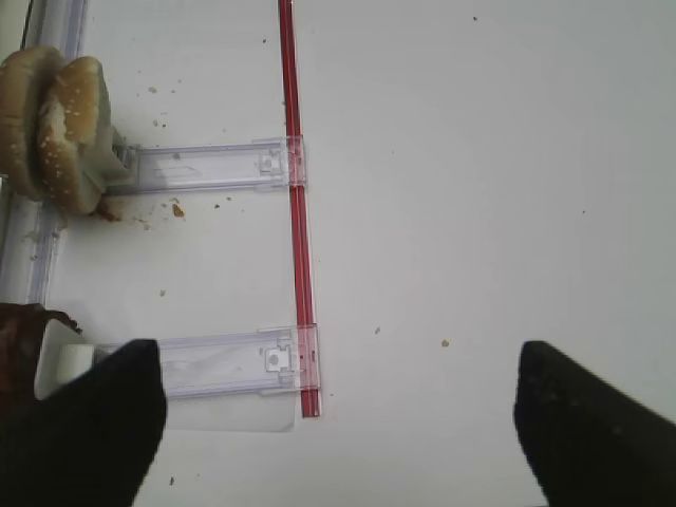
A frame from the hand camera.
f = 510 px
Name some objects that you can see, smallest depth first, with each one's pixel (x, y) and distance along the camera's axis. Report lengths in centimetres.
- brown burger patty: [22, 327]; 25.5 cm
- sesame seed bun: [26, 76]; 27.3 cm
- sesame seed bun: [77, 158]; 28.1 cm
- red strip: [310, 398]; 30.5 cm
- white plastic divider: [270, 361]; 31.3 cm

